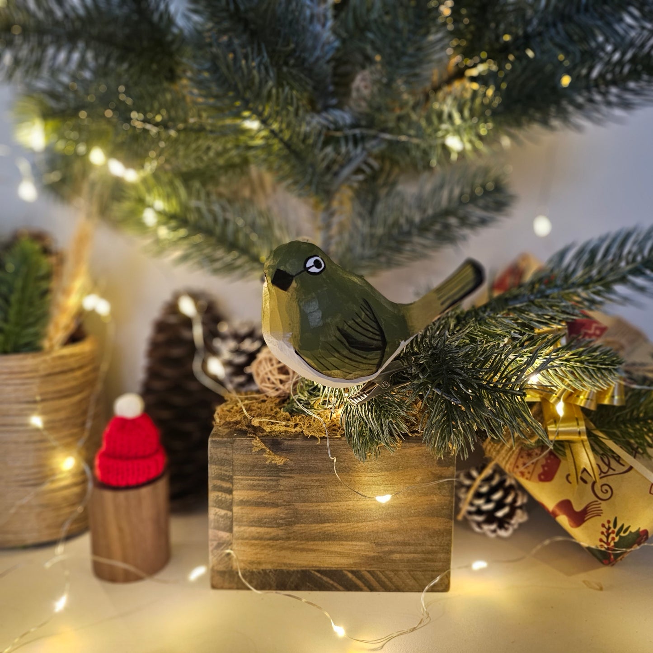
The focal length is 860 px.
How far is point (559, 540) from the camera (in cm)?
45.7
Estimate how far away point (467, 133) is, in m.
0.435
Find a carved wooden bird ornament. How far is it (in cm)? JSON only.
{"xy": [345, 315], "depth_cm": 35.6}
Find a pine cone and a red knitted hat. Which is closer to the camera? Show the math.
Pine cone: at (181, 396), depth ~ 52.9 cm
Red knitted hat: at (130, 447), depth ~ 42.9 cm
Compare the depths: 42.9 < 52.9
Closer to the camera: red knitted hat
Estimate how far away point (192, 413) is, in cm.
52.8
